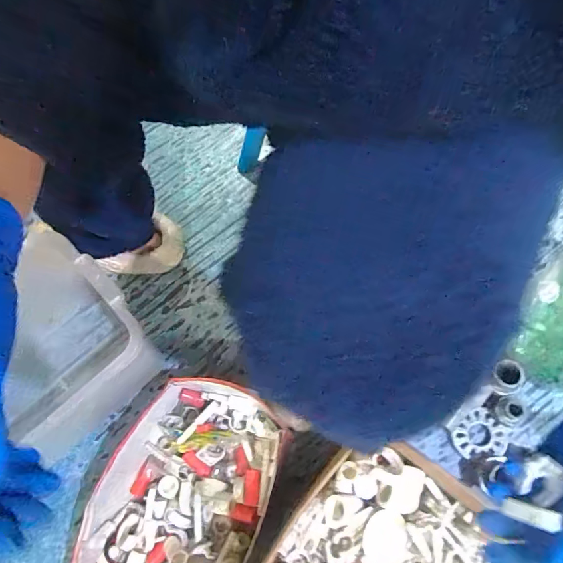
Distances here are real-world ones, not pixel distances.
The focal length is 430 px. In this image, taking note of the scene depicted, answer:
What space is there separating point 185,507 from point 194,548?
0.172 ft

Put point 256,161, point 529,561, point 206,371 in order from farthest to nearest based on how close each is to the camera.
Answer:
point 256,161 → point 206,371 → point 529,561

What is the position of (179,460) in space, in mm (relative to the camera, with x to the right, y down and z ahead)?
(-148, 260, 621)

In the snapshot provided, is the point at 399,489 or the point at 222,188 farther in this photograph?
the point at 222,188

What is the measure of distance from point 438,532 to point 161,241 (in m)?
0.581

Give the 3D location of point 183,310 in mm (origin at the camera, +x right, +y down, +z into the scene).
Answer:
(-162, 49, 726)

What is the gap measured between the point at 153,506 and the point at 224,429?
0.450 ft

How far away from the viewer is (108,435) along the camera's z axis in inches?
25.95

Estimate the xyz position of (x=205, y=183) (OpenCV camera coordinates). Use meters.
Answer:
(-0.137, -0.177, 0.816)

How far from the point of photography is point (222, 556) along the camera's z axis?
1.788 ft

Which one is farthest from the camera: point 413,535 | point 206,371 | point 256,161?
point 256,161

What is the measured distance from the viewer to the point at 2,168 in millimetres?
242

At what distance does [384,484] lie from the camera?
1.647ft

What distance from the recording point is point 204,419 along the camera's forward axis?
61.4cm

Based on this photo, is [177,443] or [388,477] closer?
[388,477]

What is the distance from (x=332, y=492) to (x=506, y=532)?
0.856 feet

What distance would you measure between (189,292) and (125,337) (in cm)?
13.0

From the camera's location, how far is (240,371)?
687 mm

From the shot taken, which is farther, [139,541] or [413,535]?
[139,541]

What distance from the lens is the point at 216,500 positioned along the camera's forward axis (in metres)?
0.570

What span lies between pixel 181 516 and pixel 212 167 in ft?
1.922

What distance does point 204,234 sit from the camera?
2.531 ft

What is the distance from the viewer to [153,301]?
73.8cm
